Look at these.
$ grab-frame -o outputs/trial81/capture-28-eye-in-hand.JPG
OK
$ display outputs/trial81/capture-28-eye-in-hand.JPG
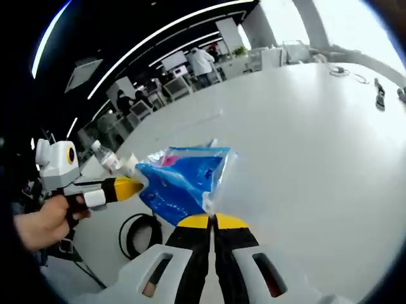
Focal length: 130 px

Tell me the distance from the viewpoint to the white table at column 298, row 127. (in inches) Roughly 10.2 inches from the viewpoint.
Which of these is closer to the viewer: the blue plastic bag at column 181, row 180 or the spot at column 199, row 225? The spot at column 199, row 225, it seems.
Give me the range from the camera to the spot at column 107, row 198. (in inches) That's 5.3 inches.
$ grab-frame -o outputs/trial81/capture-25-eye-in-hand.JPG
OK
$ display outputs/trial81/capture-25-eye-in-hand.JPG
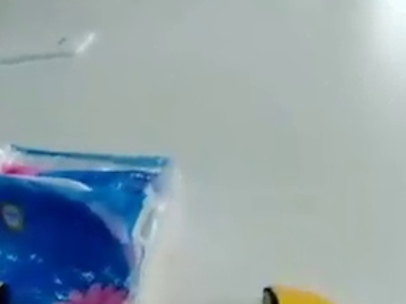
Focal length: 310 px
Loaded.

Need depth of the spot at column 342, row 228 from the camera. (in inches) About 6.1 inches from the camera.
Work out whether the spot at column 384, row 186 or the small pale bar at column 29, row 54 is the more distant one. I think the small pale bar at column 29, row 54.
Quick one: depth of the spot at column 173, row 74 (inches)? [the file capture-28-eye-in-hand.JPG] Around 114.8 inches.
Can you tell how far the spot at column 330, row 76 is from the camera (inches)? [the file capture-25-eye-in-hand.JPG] 10.1 inches or so.
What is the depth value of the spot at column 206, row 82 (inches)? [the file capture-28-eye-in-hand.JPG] The depth is 97.4 inches.
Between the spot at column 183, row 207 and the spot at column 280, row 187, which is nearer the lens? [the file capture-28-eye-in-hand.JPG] Looks like the spot at column 183, row 207.
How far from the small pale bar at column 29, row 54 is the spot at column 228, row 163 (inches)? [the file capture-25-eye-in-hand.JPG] Just about 11.6 inches.
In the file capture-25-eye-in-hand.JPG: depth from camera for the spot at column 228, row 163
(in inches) Depth: 7.5 inches.
